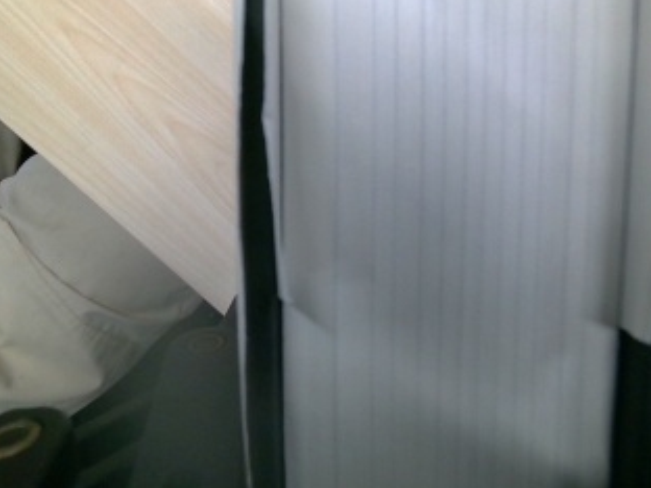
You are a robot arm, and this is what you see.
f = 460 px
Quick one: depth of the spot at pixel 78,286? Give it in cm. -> 37.7
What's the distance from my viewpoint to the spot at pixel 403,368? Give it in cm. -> 6.1
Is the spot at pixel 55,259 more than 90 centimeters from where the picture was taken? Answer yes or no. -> No
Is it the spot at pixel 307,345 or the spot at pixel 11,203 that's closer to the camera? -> spot at pixel 307,345
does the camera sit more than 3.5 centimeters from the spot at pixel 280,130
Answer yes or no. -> Yes
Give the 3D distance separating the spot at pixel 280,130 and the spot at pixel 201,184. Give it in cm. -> 24.0
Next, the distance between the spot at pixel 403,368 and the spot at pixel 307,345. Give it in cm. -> 1.3
